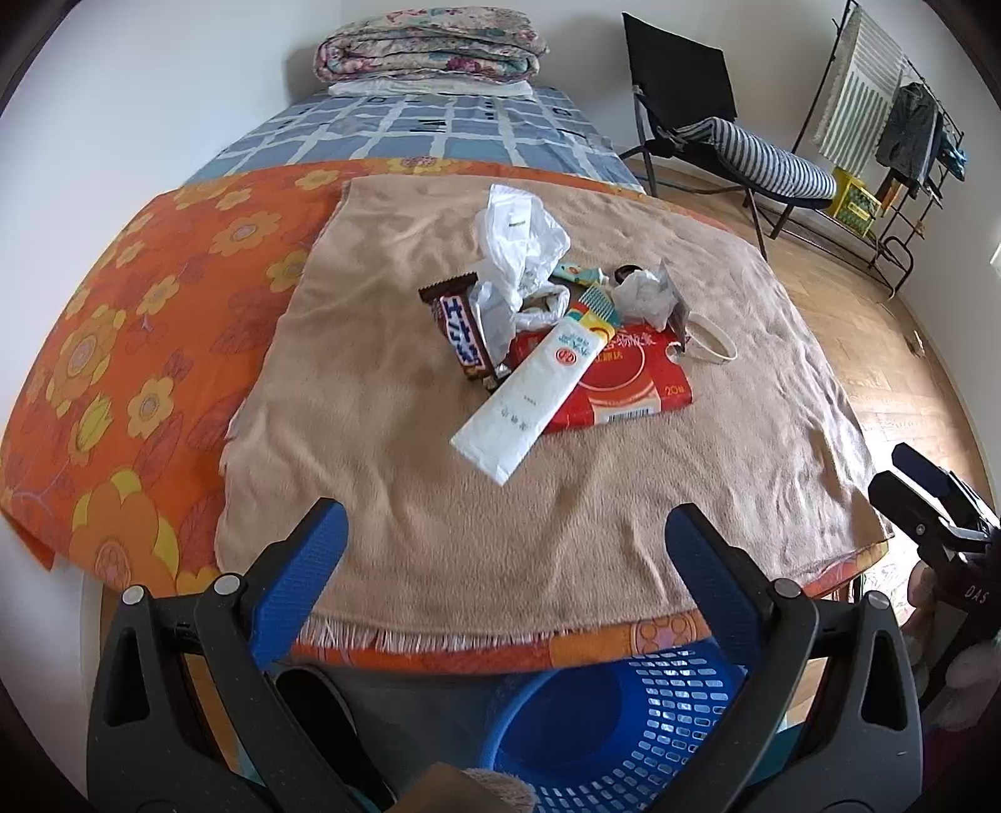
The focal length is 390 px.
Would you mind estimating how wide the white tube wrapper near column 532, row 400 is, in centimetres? 3.8cm
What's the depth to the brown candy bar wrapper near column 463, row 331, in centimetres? 25.5cm
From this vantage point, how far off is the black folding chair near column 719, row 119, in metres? 0.707m
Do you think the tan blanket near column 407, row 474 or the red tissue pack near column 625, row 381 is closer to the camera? the tan blanket
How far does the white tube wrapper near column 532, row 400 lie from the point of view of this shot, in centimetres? 24.4cm
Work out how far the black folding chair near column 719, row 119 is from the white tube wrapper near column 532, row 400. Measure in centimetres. 103.9cm
